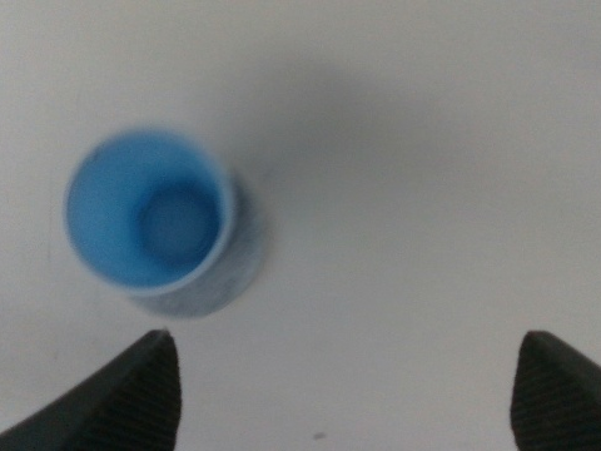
Query: What's the spatial distance between the spot at (238, 358) and the spot at (195, 352) (inches)? Number only.
Result: 1.0
Query: So which is further, the spot at (127, 244) or the spot at (278, 33)?
Result: spot at (278, 33)
Query: Depth estimate for the spot at (238, 358), please. Give it in inches. Number only.
Result: 12.6
Query: If I drew a straight line from the spot at (193, 67) to the spot at (597, 331), how long would it be (inches)? Number only.
Result: 11.3
